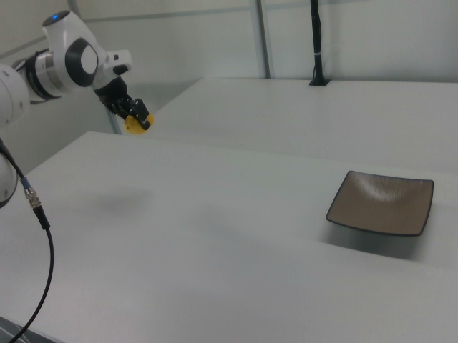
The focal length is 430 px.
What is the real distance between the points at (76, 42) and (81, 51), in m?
0.029
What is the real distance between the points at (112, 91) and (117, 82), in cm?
2.4
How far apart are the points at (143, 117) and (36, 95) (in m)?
0.269
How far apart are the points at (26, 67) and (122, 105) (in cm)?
25.2
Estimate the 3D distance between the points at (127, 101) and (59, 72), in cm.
22.2
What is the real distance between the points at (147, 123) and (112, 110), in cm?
10.4
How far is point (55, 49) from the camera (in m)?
0.896
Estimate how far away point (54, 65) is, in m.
0.886
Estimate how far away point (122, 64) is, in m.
1.014
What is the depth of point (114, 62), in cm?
101.3
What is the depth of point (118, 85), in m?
1.060
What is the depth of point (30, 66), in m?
0.905
